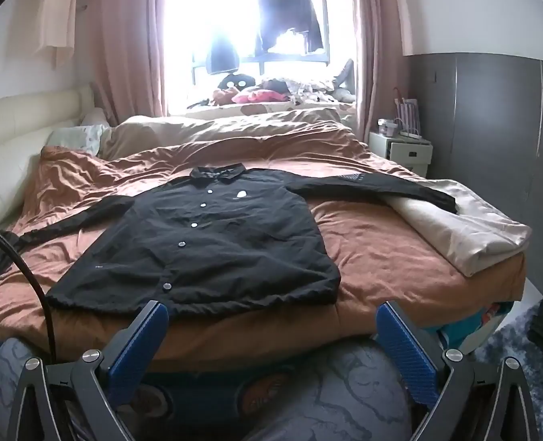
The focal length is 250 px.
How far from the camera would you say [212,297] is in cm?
28.1

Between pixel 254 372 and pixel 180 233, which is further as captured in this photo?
pixel 180 233

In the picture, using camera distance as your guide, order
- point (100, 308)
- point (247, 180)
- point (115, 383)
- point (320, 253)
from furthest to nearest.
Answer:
point (247, 180)
point (320, 253)
point (100, 308)
point (115, 383)

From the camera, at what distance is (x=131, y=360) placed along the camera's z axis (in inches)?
2.83

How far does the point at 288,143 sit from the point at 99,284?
827 millimetres

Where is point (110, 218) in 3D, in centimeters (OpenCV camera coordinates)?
(-37.7, -0.9, 50.7)

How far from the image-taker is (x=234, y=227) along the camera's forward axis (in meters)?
0.429

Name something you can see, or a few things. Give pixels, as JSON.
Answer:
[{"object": "folded cream blanket", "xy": [464, 234]}]

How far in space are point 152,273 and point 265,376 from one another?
0.207 m

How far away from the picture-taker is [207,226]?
0.439 metres

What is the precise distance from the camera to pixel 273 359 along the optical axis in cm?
27.3

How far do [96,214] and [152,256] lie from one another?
27.3 cm

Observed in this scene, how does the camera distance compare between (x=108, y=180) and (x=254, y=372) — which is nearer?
(x=254, y=372)

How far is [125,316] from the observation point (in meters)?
0.255

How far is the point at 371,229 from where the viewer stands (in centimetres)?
45.6

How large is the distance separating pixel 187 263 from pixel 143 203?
282 mm

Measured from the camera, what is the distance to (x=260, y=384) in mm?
283

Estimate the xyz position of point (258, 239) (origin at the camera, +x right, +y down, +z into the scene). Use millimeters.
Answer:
(-21, 30, 402)
